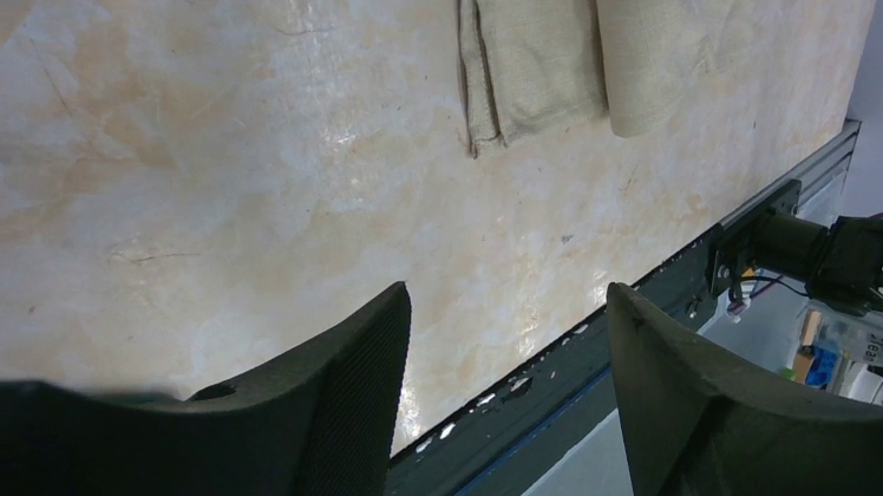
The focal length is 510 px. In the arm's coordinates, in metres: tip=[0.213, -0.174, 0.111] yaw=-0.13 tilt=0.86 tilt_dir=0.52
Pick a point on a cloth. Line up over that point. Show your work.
Cloth: at (561, 70)
Spot straight below the gripper: (349, 209)
Error right in the picture ≈ 0.127 m
Error up in the picture ≈ 0.050 m
Picture right, in the arm's axes = (cos(yaw), sin(yaw)) = (cos(-0.13), sin(-0.13)) = (0.992, -0.130)
Picture up, in the arm's axes = (-sin(yaw), cos(yaw)) = (0.130, 0.992)
Move = error right × picture right + error up × picture up = 0.127 × (0.992, -0.130) + 0.050 × (0.130, 0.992) = (0.132, 0.033) m
New position = tip + move = (0.213, -0.174) + (0.132, 0.033) = (0.345, -0.141) m
Length of the move = √(0.132² + 0.033²) = 0.136 m
Already lined up (within 0.02 m)? 0.136 ≥ 0.02, so no
